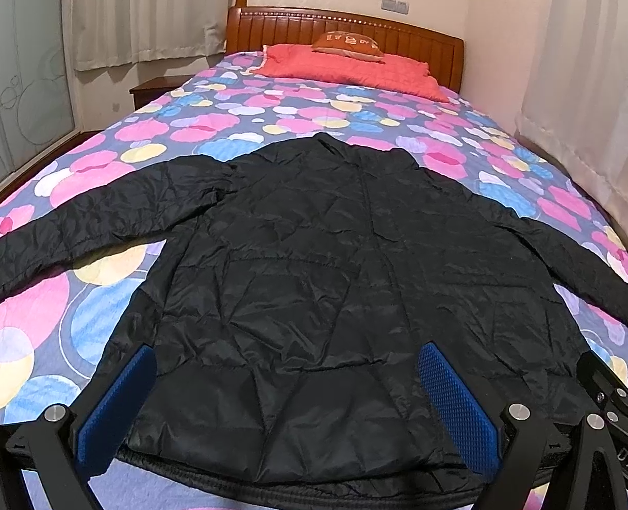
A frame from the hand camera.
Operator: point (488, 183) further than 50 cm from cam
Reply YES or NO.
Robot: YES
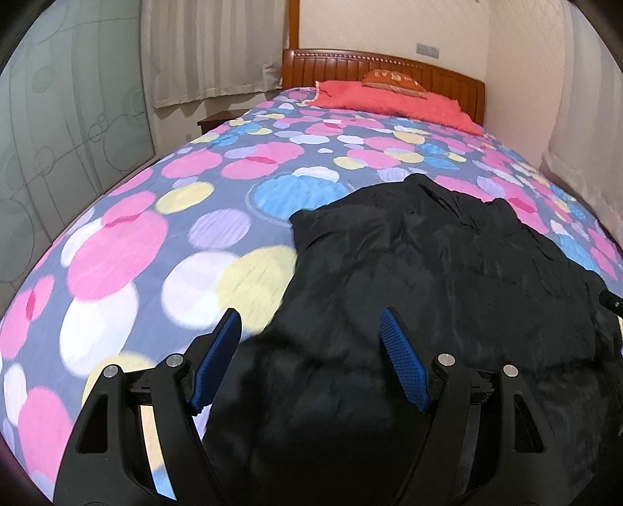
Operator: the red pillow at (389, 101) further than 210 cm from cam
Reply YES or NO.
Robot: NO
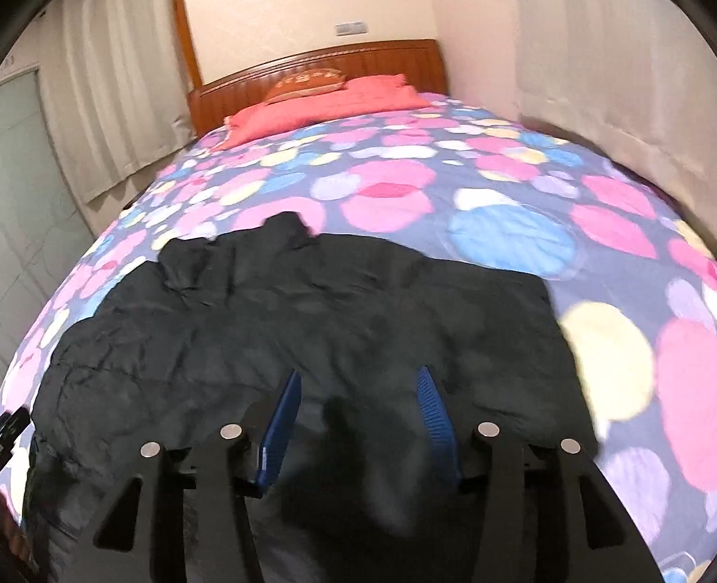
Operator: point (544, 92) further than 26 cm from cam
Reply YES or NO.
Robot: YES
